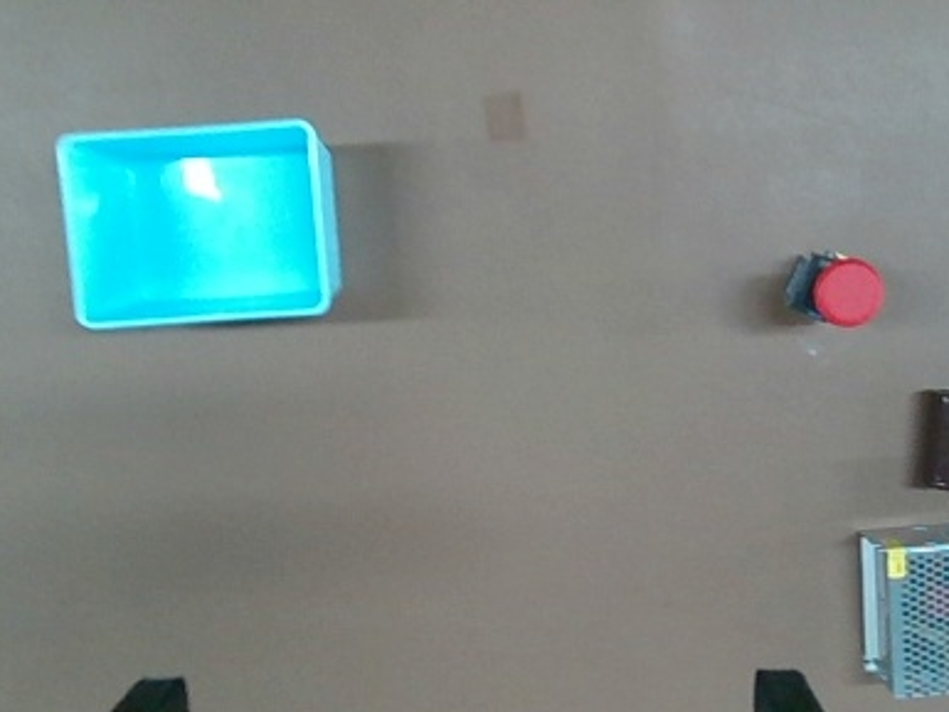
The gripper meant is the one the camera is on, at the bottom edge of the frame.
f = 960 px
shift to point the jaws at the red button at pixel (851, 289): Right 7.2 inches, then up 2.2 inches.
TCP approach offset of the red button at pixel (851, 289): 14.6 inches.
